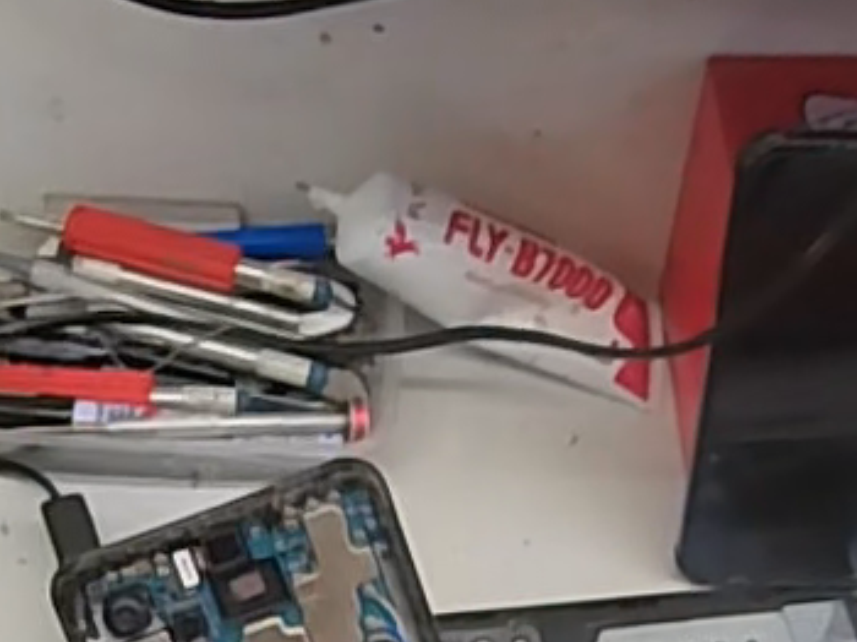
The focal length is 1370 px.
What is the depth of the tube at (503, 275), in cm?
52.3
